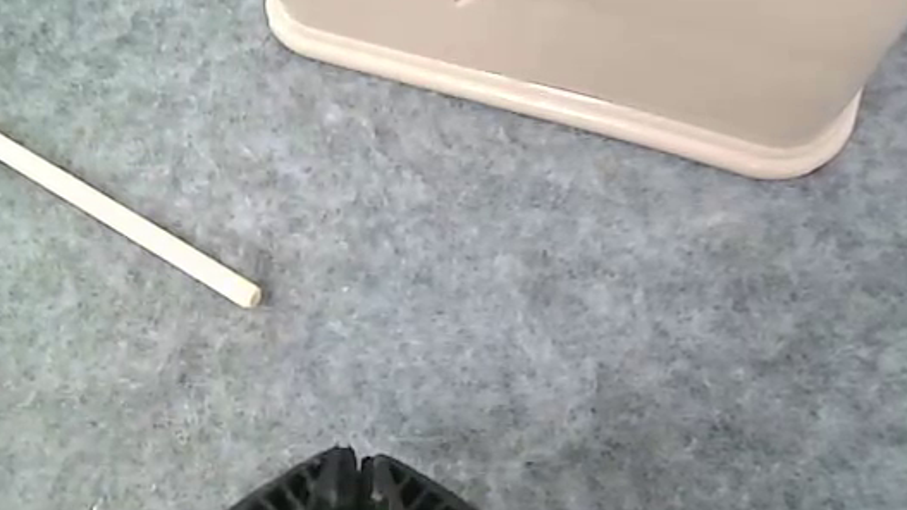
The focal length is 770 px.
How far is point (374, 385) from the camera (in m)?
0.168
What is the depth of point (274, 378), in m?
0.171
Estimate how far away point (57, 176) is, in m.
0.192
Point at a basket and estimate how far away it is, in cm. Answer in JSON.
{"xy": [592, 54], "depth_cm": 16.5}
